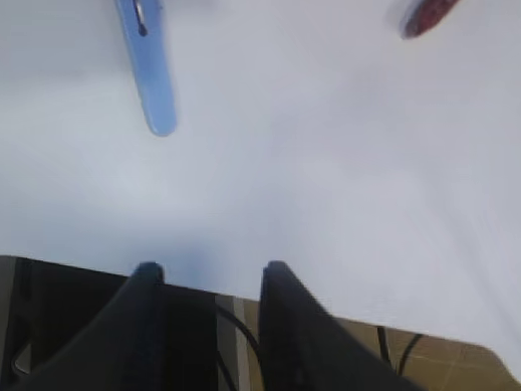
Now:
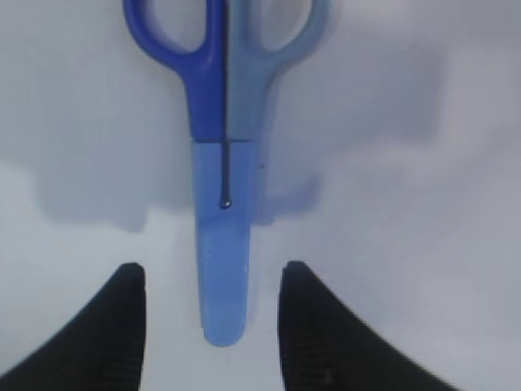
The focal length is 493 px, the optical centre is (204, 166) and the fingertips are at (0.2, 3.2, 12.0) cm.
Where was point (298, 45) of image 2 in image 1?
out of view
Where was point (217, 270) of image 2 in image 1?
[149, 79]
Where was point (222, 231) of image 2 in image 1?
[146, 51]
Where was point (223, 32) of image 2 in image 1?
out of view
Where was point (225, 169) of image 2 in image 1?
[137, 8]
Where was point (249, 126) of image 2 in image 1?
out of view
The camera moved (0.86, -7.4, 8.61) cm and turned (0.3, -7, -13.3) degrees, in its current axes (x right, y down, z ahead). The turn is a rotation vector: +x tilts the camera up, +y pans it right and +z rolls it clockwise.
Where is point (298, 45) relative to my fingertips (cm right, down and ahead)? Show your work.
Same point in image 1: out of view, so can't triangulate
Estimated depth ≈ 14.0 cm
Right of the camera = (x − centre x) × depth / focal length = (298 − 204) × 14.0 / 493 = 2.7 cm
Down from the camera = (y − centre y) × depth / focal length = (45 − 166) × 14.0 / 493 = -3.4 cm
From the fingertips = (right, down, depth) − fingertips = (2.7, -3.4, 14.0) − (0.2, 3.2, 12.0) = (2.5, -6.6, 2.0) cm
If I closed now, would that point be between the fingertips? no
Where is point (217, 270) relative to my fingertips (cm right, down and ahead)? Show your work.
Same point in image 1: (149, 79)
Lens distortion: small
Without the rotation = (149, 79) rotated by (-0.3, 7, 13.3) degrees = (230, 79)
Parallax in y = 79 − 270 = -191 px
Pixels from centre = 79 − 166 = -87 px
Depth = (focal length × move down − pixels from centre × move ahead) / parallax = (493 × (-7.4) − (-87) × 8.61) / (-191) = (-3648.2 − (-749.07)) / (-191) = -2899.13 / (-191) = 15.2 cm
Right of the camera = (x − centre x) × depth / focal length = (217 − 204) × 15.2 / 493 = 0.4 cm
Down from the camera = (y − centre y) × depth / focal length = (270 − 166) × 15.2 / 493 = 3.2 cm
From the fingertips = (right, down, depth) − fingertips = (0.4, 3.2, 15.2) − (0.2, 3.2, 12.0) = (0.2, 0.0, 3.2) cm
If I closed now, would that point be between the fingertips? no
